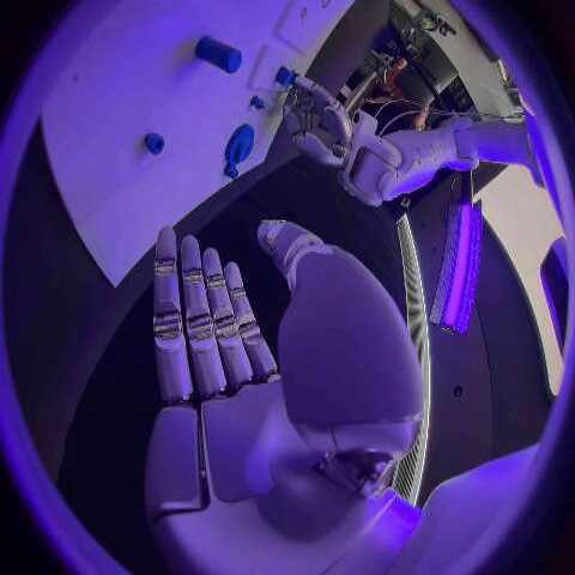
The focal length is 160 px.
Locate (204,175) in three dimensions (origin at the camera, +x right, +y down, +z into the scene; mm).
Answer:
(-123, -136, 207)

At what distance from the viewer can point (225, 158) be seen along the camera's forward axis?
227mm

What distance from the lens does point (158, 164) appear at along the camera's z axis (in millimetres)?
118

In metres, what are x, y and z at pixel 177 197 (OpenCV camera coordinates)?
(-0.148, -0.099, 0.181)

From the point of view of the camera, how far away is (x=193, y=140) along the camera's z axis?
0.465ft

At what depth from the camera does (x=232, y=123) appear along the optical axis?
0.595ft

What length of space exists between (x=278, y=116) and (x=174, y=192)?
0.259 m

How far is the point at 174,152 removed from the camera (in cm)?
12.8

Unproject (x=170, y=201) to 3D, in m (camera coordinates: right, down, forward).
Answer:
(-0.152, -0.090, 0.173)

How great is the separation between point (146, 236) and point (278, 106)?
297mm

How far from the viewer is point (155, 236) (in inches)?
7.07

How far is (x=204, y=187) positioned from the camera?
0.747 ft

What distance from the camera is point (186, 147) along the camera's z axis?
139 millimetres

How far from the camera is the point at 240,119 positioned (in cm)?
18.7

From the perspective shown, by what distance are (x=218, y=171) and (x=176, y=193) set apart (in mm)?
90

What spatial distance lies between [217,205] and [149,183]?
0.723 ft

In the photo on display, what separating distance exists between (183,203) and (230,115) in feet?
0.398
